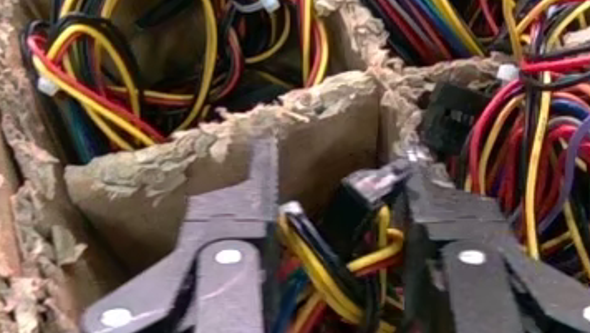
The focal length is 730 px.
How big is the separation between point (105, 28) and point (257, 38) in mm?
60

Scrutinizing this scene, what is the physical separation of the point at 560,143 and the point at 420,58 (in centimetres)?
5.2

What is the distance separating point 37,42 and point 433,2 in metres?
0.10

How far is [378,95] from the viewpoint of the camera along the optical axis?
0.608ft

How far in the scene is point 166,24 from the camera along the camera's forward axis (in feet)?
0.75

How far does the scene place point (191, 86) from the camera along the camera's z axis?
0.794ft

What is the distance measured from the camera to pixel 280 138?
0.18 metres

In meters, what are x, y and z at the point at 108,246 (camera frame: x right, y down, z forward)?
(-0.052, 0.022, 0.202)

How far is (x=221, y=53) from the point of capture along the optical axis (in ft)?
0.74

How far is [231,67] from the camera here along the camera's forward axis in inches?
9.06

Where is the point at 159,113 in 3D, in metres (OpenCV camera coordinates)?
(-0.043, -0.017, 0.232)

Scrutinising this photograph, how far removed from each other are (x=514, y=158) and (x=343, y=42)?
0.192 ft

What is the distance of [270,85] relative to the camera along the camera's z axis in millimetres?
240

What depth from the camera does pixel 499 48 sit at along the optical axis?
194 millimetres

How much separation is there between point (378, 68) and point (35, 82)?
9.4 centimetres

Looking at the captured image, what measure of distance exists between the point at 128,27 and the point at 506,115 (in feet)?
0.38

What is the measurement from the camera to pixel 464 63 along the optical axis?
185 mm

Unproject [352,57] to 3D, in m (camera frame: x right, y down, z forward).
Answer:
(0.015, -0.030, 0.196)
